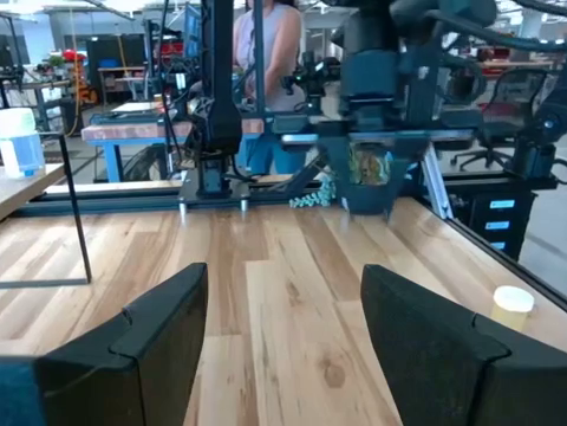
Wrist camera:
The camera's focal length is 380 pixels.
the surface at (565, 114) z-depth	67 cm
camera depth of the surface at (351, 178)	62 cm
range to the surface at (449, 331)	7 cm
direct distance the surface at (138, 139)–the surface at (565, 114)	147 cm
camera range to the surface at (151, 227)	60 cm
